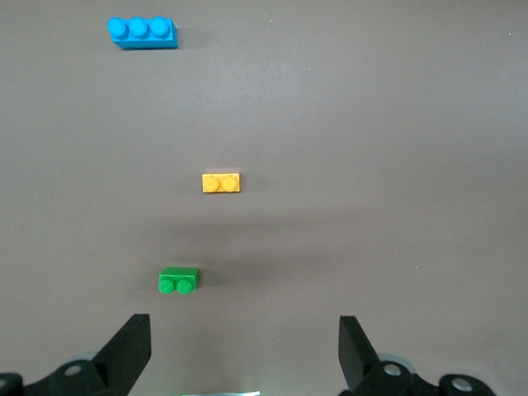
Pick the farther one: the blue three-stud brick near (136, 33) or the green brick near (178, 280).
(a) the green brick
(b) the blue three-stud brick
(a)
